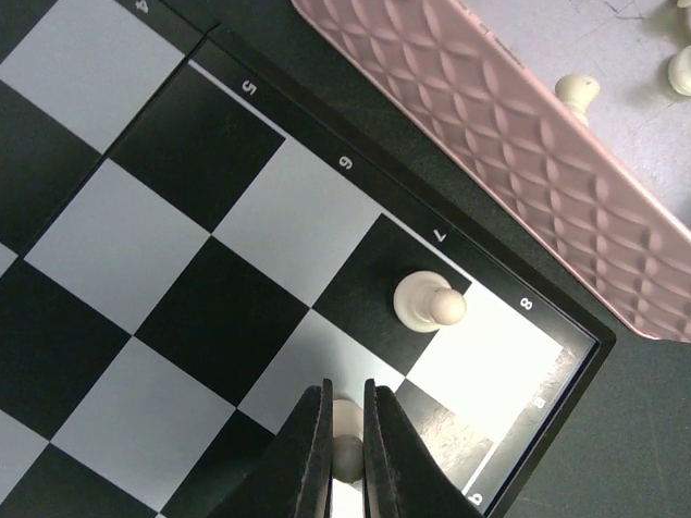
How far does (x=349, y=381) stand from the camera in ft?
0.365

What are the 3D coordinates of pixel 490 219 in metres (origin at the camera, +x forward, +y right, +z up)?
(0.132, 0.045, 0.012)

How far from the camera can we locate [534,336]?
11.8cm

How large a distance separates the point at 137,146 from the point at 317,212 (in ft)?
0.156

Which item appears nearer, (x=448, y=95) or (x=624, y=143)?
(x=448, y=95)

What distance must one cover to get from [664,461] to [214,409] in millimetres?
146

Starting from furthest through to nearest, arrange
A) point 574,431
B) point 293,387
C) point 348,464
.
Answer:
point 574,431 → point 293,387 → point 348,464

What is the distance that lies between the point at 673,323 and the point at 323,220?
0.328 feet

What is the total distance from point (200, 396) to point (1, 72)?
9.2 cm

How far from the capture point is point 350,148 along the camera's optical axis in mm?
113

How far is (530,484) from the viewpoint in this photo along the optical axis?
0.133 m

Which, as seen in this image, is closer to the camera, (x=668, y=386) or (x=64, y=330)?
(x=64, y=330)

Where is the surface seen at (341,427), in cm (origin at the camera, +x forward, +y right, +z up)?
(10.3, -0.1, -4.1)

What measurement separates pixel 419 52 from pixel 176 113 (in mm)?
62

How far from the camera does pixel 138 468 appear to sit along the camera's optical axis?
0.342ft

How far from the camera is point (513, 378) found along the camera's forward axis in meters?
0.117

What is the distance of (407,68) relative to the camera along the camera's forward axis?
109 millimetres

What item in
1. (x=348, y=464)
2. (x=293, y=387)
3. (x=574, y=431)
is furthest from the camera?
(x=574, y=431)

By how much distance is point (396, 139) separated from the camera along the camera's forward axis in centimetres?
12.9

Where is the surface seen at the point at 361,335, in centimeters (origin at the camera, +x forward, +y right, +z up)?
(11.2, 0.4, -2.0)

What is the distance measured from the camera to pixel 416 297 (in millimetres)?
107

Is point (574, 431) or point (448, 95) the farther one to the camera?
point (574, 431)

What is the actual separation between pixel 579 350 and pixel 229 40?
0.418ft
